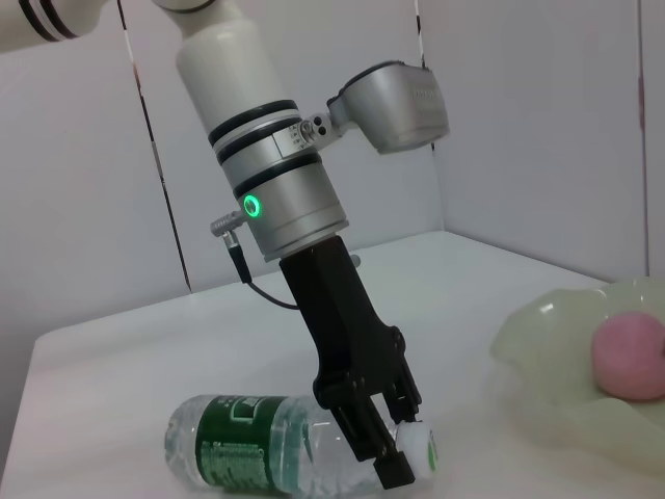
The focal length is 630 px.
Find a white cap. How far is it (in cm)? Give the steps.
Pixel: (418, 447)
Edges: (412, 423), (421, 478)
Apparent span = √((421 - 412)² + (478 - 423)²) = 56 px
Real span ≈ 3.2 cm
Depth = focal length · real span / apparent span = 630 · 3.2 / 56 = 36.0 cm
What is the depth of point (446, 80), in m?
0.875
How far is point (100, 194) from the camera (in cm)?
81.8
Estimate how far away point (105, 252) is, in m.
0.838
